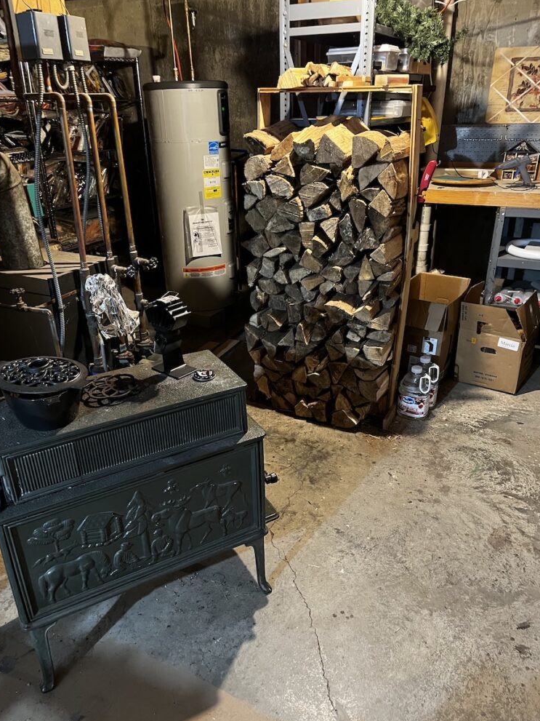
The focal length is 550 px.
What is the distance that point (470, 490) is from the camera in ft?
7.59

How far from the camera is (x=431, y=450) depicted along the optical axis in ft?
8.45

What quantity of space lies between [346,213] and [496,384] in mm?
1401

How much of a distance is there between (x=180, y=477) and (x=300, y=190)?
139cm

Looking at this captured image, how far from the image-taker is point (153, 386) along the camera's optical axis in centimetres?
154

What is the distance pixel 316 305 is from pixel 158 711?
169cm

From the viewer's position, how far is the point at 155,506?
5.07 ft

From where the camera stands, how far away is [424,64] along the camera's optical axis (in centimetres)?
308

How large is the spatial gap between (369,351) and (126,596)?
1.41 m

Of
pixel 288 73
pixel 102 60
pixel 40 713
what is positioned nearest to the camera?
pixel 40 713

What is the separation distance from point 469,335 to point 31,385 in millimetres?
2397

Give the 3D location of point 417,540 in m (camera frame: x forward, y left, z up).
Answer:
(2.06, -0.56, -0.68)

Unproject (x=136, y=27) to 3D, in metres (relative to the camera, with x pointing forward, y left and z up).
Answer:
(4.05, 0.99, 2.47)

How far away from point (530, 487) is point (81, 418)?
1885 mm

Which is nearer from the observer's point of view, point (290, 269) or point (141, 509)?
point (141, 509)

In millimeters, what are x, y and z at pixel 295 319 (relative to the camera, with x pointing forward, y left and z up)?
(2626, -123, 196)

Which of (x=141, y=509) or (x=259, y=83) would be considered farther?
(x=259, y=83)

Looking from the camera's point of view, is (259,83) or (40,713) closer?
(40,713)

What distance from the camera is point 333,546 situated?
2042mm

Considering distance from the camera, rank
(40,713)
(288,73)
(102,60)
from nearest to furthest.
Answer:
(40,713) < (288,73) < (102,60)

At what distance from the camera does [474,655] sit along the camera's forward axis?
1633mm

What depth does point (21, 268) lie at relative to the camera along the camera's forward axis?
2380mm

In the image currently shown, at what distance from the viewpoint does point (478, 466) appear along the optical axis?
2459 millimetres
